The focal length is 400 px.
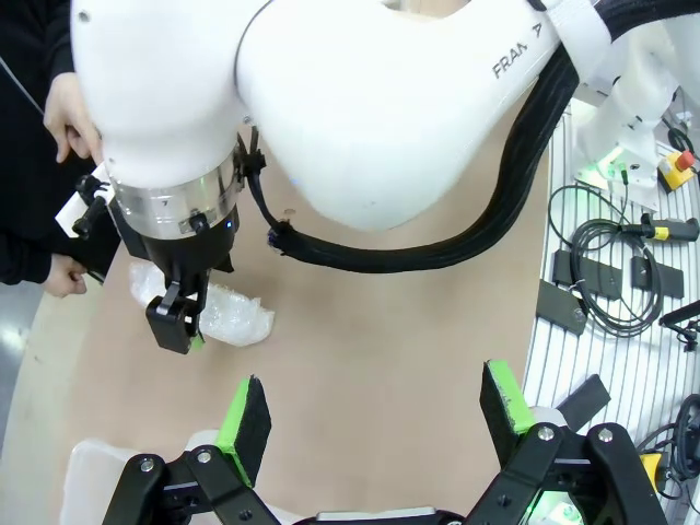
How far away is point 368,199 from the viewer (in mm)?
163

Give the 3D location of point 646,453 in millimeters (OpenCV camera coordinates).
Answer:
(532, 333, 506)

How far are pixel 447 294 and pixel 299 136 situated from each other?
1.256 feet

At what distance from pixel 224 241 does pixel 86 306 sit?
1.463 m

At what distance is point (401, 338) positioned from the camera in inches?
19.01

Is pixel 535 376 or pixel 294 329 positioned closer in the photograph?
pixel 294 329

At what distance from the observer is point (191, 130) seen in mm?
178

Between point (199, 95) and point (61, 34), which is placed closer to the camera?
point (199, 95)

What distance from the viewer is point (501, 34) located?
13.0 centimetres

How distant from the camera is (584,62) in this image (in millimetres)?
134

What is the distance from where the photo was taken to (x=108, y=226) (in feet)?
2.130

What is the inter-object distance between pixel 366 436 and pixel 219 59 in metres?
0.423

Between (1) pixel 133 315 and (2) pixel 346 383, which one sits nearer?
(2) pixel 346 383

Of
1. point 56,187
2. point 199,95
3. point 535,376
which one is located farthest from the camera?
point 535,376

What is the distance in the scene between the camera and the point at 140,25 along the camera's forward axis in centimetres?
12.4

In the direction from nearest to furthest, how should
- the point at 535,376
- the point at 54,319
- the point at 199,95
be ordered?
the point at 199,95 → the point at 535,376 → the point at 54,319

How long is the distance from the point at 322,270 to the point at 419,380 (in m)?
0.185

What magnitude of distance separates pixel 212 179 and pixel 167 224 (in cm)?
4.1

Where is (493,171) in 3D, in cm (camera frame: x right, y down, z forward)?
(21.6, -14.4, 55.5)

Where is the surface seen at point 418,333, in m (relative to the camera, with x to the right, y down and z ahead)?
(0.086, 0.082, 0.484)

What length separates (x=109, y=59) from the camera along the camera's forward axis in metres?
0.132

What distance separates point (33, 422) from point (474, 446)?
5.721 feet

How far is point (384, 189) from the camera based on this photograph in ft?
0.520
